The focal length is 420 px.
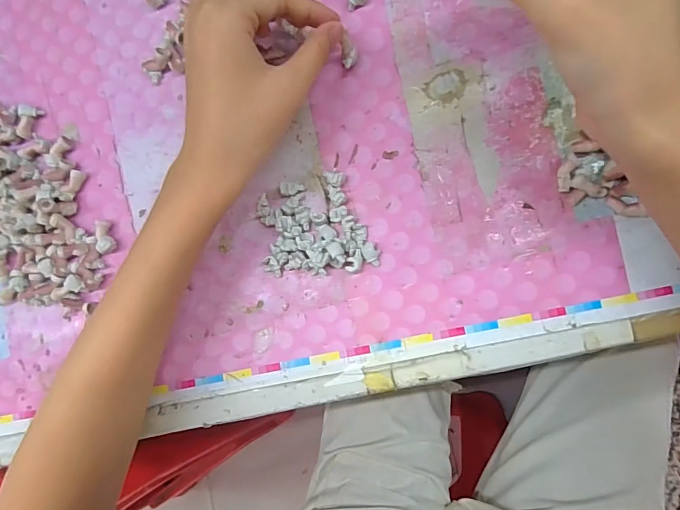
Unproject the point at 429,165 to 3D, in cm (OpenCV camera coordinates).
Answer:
(5.7, -5.6, 26.5)

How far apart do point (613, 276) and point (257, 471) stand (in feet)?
3.638

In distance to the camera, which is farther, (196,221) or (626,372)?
(626,372)

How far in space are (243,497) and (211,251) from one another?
103.4 cm

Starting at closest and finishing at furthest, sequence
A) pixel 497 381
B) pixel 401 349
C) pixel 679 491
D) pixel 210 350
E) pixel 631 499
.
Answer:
pixel 401 349, pixel 210 350, pixel 631 499, pixel 679 491, pixel 497 381

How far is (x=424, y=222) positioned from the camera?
26.1cm

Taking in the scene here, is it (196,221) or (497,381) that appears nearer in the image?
(196,221)

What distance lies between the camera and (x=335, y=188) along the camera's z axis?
0.887 ft

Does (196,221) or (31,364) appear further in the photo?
(31,364)

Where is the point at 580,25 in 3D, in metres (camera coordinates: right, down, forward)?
(0.091, -0.087, 0.159)

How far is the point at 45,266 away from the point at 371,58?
10.35 inches

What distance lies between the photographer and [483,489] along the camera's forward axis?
1.560 ft

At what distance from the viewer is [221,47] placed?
0.222 metres

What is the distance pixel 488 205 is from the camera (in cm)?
25.5

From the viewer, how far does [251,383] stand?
27.7 centimetres

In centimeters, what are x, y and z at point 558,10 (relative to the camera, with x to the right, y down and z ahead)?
(8.4, -9.3, 16.2)

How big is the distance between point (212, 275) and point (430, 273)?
5.64 inches

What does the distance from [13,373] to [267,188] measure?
0.734ft

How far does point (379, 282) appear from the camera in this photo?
0.867 ft

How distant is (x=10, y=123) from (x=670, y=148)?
0.403m

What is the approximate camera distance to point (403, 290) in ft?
0.857

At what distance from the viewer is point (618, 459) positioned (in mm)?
390

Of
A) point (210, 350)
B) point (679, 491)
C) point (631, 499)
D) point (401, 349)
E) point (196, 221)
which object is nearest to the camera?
point (196, 221)
